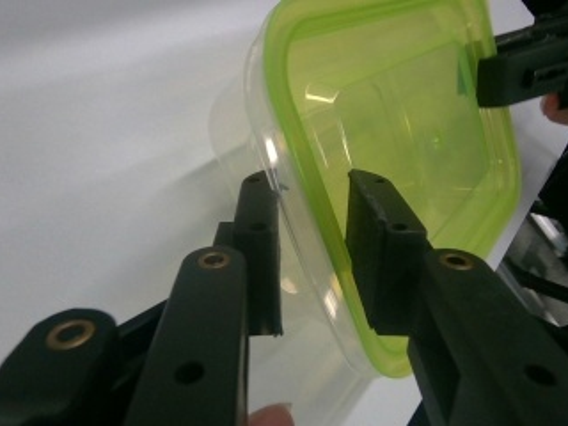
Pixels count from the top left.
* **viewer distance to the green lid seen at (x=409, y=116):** 18.0 centimetres.
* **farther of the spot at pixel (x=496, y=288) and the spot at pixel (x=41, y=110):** The spot at pixel (x=41, y=110).
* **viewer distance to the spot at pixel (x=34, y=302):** 11.3 centimetres.
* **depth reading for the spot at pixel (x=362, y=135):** 16.8 centimetres.
